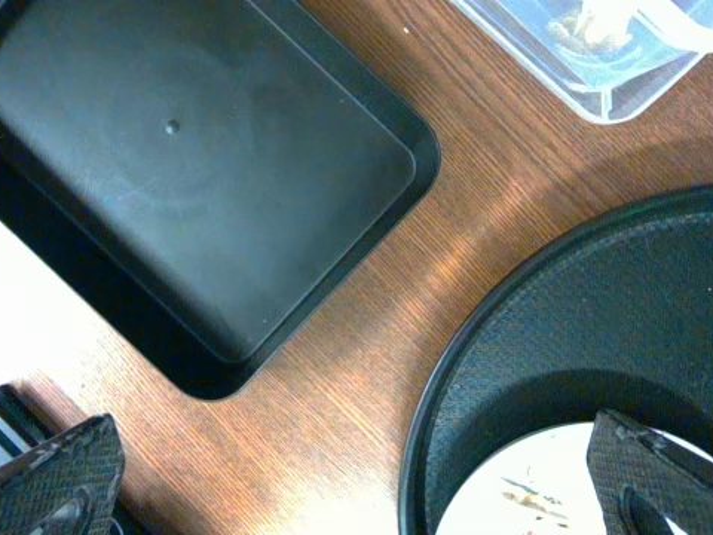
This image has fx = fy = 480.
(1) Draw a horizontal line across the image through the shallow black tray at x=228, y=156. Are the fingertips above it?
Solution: No.
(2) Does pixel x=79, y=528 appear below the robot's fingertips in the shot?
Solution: Yes.
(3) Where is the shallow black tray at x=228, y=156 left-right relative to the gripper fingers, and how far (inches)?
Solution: My estimate is 3.0 in to the left.
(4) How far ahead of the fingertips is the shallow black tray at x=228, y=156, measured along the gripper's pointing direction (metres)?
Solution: Around 0.209 m to go.
